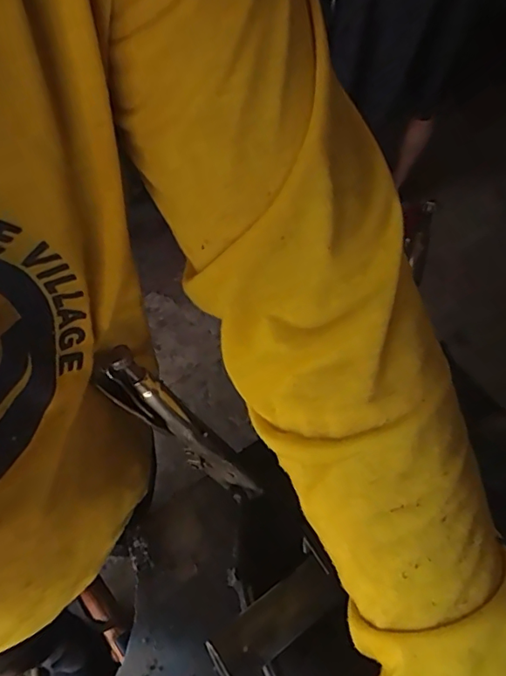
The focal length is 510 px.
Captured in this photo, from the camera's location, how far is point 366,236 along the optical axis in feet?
0.682

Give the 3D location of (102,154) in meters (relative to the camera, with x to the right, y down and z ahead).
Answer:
(-0.056, -0.068, 0.190)

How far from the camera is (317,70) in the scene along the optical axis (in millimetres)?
196

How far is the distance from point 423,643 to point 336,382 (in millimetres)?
115

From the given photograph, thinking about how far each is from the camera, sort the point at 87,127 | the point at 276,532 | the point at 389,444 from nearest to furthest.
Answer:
the point at 87,127 → the point at 389,444 → the point at 276,532

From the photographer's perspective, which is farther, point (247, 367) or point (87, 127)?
point (247, 367)

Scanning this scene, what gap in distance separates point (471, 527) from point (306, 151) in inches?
6.63

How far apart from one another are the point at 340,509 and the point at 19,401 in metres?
0.159

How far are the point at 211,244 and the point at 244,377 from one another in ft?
0.228

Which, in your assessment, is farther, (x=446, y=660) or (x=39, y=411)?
(x=39, y=411)

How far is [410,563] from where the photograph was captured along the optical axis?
0.215m

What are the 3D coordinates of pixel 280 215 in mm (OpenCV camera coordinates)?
(10, -47, 195)

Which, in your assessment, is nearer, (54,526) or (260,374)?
(260,374)

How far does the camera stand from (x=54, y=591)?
1.093 ft

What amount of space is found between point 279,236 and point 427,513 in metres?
0.129

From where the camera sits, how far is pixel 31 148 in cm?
16.6

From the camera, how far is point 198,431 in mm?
322

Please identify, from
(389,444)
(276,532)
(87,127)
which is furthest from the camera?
(276,532)

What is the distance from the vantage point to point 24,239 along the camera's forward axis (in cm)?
19.4

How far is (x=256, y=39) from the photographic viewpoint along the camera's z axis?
178mm

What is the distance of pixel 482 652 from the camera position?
20.9cm

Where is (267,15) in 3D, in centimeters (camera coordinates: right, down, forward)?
(0.5, -11.1, 17.7)

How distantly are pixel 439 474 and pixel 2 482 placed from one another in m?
0.205
